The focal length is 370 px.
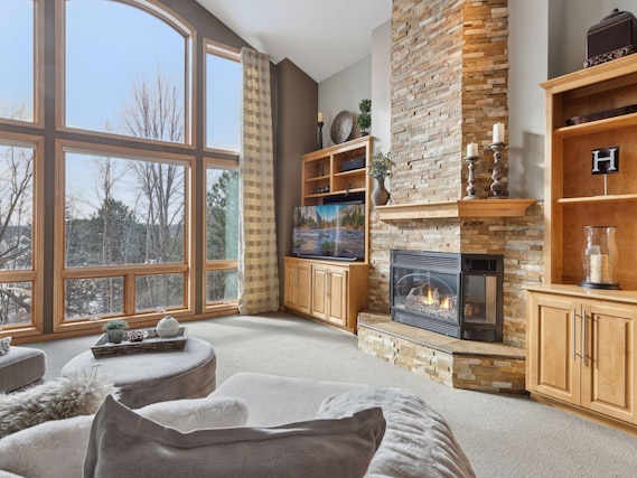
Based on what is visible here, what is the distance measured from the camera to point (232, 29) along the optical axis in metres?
5.17

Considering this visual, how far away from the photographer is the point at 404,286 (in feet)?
12.8

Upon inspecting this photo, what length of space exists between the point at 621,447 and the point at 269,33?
539 cm

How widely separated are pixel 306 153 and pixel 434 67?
95.1 inches

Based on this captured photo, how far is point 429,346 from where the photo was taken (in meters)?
3.11

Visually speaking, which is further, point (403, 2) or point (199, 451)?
point (403, 2)

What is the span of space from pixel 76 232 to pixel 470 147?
13.8 ft

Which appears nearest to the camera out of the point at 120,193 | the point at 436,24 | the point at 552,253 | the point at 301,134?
the point at 552,253

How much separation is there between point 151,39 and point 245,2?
1287 millimetres

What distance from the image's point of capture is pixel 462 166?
333cm

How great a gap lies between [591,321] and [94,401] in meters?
2.70

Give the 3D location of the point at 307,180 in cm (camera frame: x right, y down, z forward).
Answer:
(-17, -87, 555)

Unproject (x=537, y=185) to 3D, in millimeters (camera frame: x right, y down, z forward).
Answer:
(1733, -426, 3022)

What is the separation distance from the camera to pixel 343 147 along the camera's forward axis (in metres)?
4.83

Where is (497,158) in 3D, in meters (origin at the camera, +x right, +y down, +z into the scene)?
(1.47, -0.67, 3.14)

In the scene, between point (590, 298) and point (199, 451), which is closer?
point (199, 451)

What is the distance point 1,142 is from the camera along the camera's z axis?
3741mm

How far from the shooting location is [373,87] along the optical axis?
4513mm

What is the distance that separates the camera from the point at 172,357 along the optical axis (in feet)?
7.37

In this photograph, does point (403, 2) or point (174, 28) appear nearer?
point (403, 2)

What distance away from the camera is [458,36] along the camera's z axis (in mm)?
3337

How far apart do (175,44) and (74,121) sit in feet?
5.48

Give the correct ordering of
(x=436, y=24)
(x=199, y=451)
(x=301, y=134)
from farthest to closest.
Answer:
(x=301, y=134), (x=436, y=24), (x=199, y=451)
